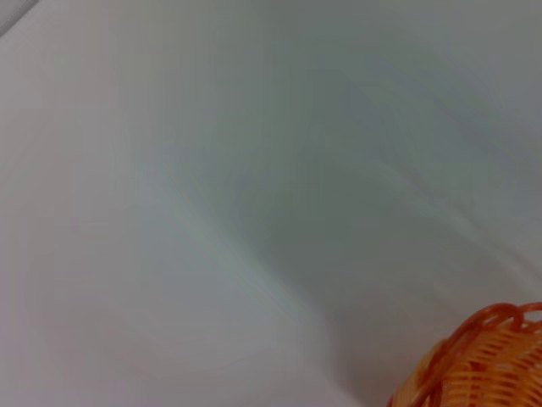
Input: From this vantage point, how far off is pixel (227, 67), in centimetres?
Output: 30.6
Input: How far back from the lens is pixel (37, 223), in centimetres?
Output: 28.3
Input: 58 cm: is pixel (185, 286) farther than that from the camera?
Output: no
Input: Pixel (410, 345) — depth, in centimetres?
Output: 27.1
